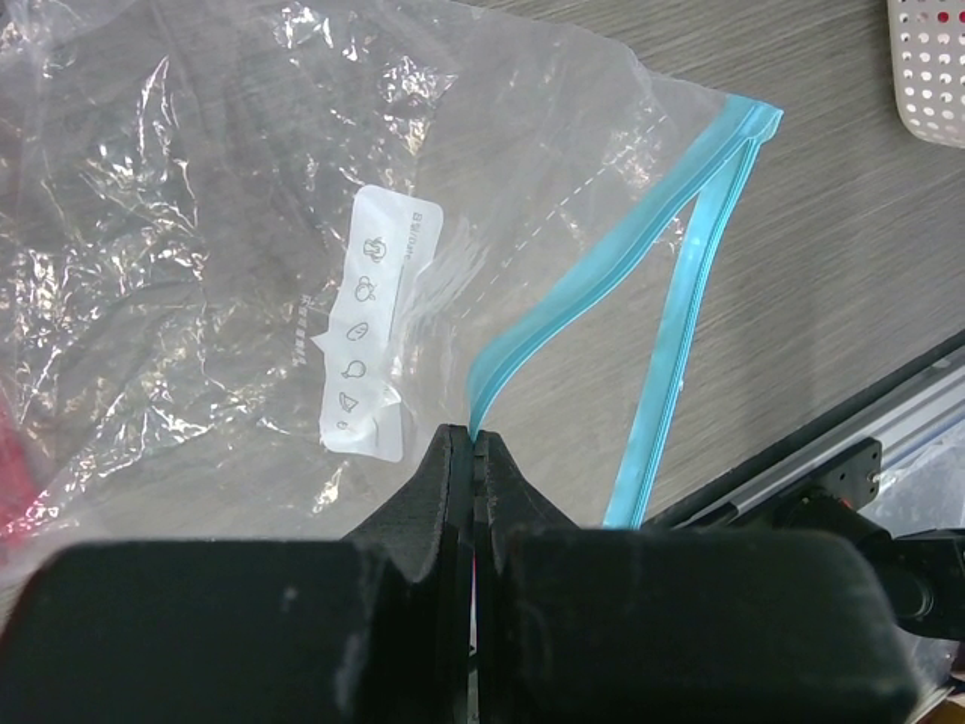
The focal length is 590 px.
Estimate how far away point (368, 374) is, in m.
0.302
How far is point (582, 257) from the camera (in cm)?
32.7
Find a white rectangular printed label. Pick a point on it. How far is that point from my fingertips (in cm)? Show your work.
Where the fingertips would meet: at (470, 438), depth ≈ 14.9 cm
White rectangular printed label: at (374, 326), depth ≈ 29.4 cm
Forward = object depth − fingertip depth = 29.4 − 14.9 = 14.5 cm
Right of the fingertips ≈ -5.1 cm
Down from the fingertips ≈ -3.7 cm
Total distance = √(forward² + right² + down²) = √(14.5² + (-5.1)² + (-3.7)²) = 15.8 cm
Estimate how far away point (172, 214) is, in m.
0.240
